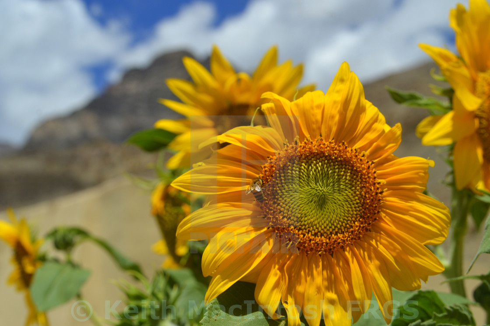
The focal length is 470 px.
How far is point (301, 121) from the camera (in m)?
0.262
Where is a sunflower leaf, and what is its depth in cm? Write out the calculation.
Pixel: (418, 100)
Edges: (386, 89), (450, 109)
Size in pixels = sqrt((450 - 386)**2 + (109 - 89)**2) = 67 px
Actual size ~ 4.9 cm
Distance from the camera = focal length * actual size / size in pixels = 470 * 4.9 / 67 = 34.4 cm
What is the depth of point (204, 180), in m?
0.262
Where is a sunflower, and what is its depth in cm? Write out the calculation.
Pixel: (222, 100)
Edges: (155, 127), (290, 61)
Size in pixels = sqrt((290 - 155)**2 + (127 - 61)**2) = 150 px
Actual size ~ 14.2 cm
Distance from the camera = focal length * actual size / size in pixels = 470 * 14.2 / 150 = 44.5 cm
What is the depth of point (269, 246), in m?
0.258
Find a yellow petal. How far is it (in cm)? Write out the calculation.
Pixel: (219, 220)
Edges: (176, 229), (260, 211)
Size in pixels = sqrt((260 - 176)**2 + (229 - 211)**2) = 86 px
Actual size ~ 4.6 cm
Distance from the camera = focal length * actual size / size in pixels = 470 * 4.6 / 86 = 25.1 cm
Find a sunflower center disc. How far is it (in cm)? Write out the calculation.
Pixel: (320, 194)
Edges: (264, 183), (378, 206)
Size in pixels = sqrt((378 - 264)**2 + (206 - 183)**2) = 116 px
Actual size ~ 6.6 cm
Distance from the camera = focal length * actual size / size in pixels = 470 * 6.6 / 116 = 26.7 cm
